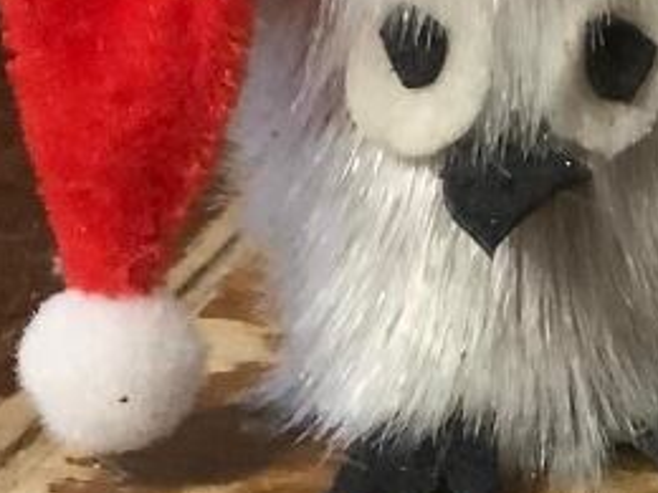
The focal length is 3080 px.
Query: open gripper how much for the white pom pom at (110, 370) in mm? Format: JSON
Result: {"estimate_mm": 16}
